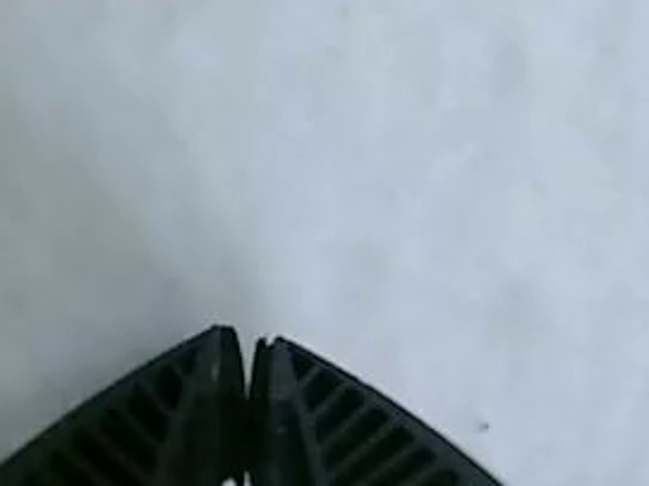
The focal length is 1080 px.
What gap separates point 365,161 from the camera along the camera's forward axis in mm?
148

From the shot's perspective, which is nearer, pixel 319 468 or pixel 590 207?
pixel 319 468

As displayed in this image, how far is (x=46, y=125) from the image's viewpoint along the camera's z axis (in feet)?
0.449

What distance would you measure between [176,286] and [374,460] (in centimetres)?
4.6

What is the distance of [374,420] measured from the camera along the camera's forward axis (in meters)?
0.112

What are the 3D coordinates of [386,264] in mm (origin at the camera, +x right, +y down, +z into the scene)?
(9, 3, 150)

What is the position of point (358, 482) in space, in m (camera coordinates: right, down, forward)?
(0.003, 0.023, 0.103)

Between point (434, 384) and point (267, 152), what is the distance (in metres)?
0.041

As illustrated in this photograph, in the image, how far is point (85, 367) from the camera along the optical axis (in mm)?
140

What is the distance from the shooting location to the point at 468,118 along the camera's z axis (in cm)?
15.1

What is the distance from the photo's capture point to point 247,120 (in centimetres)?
14.3

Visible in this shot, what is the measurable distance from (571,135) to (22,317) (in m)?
0.080

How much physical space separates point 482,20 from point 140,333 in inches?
2.52

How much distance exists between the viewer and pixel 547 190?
155 millimetres

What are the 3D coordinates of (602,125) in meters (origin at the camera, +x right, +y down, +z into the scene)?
(0.040, -0.017, 0.157)

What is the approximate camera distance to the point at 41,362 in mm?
138

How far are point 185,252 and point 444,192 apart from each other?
0.037 m

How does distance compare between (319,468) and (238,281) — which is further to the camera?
(238,281)

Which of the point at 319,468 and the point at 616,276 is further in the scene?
the point at 616,276

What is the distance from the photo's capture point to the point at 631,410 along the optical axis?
16.1 cm

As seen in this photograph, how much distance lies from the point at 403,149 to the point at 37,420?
0.199ft
